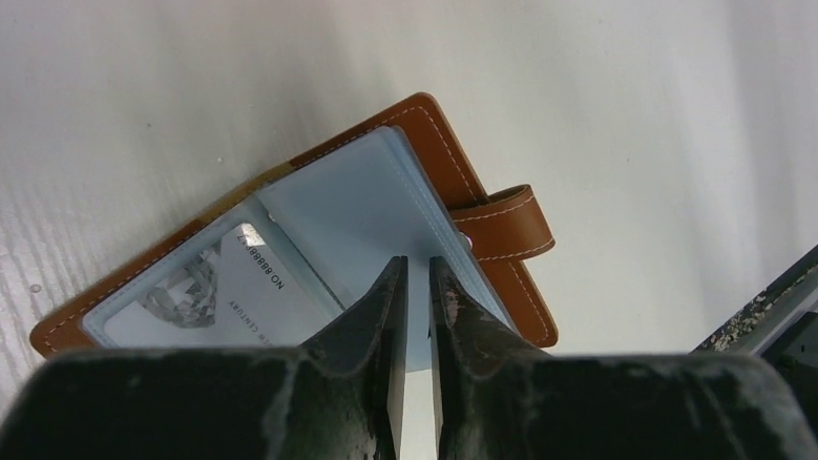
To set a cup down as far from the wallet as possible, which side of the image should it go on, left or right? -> right
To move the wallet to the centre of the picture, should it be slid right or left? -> right
